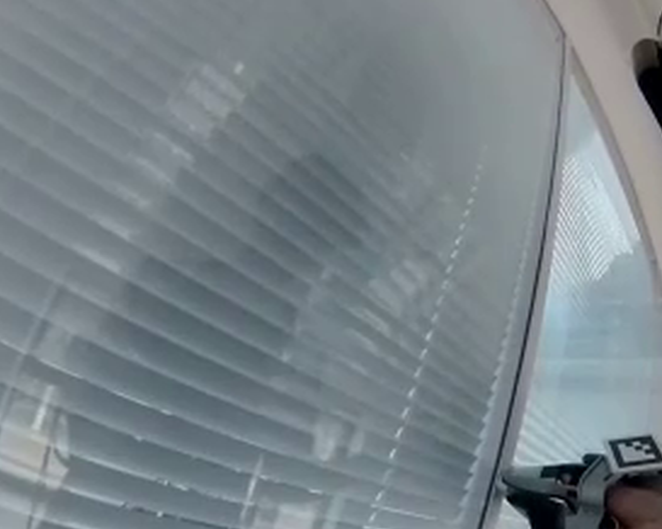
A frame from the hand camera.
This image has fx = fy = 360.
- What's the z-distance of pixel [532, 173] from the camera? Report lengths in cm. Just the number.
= 56.6
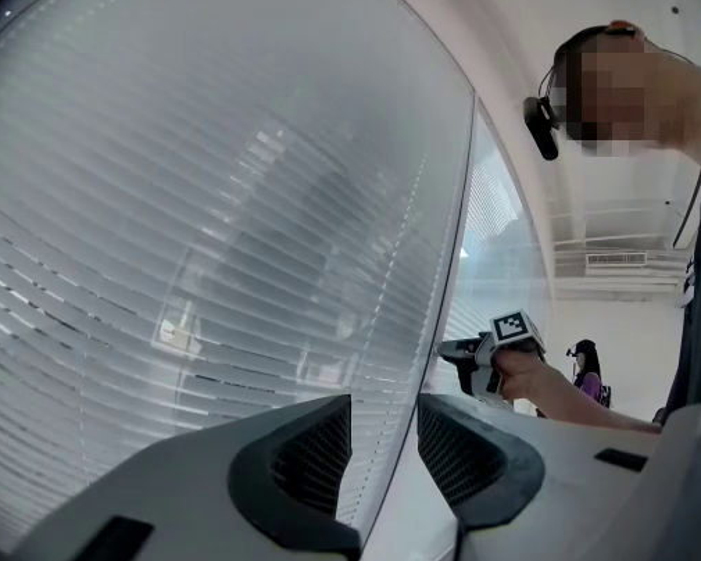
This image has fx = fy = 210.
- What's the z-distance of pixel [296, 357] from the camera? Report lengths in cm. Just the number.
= 26.6
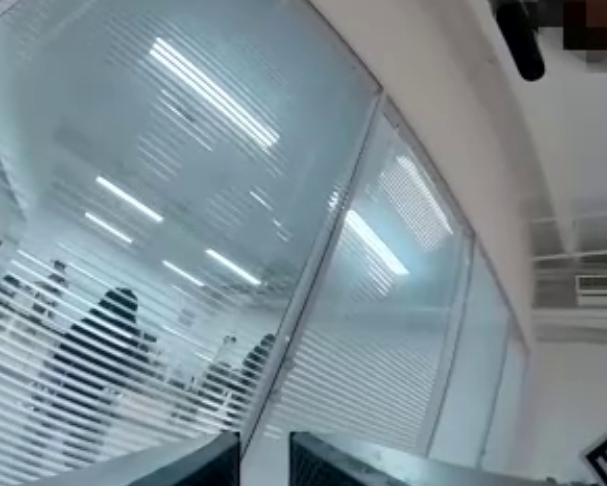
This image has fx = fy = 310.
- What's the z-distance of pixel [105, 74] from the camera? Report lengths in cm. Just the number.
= 56.4
